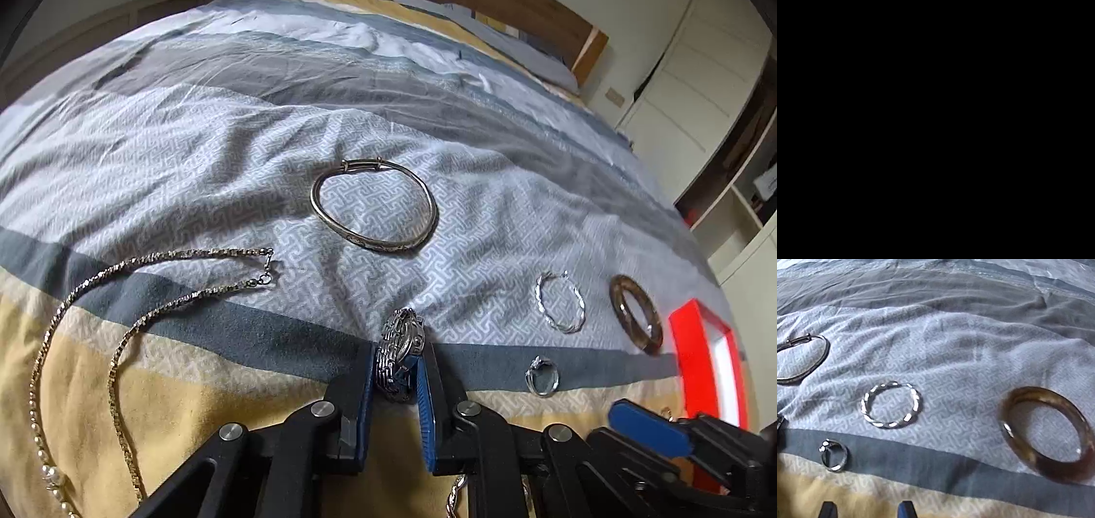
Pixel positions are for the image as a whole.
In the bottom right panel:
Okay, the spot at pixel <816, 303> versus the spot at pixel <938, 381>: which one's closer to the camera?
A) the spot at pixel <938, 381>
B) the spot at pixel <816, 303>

A

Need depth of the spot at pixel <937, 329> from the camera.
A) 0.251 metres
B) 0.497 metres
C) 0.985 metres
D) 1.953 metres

A

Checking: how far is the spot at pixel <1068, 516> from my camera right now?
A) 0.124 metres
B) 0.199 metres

A

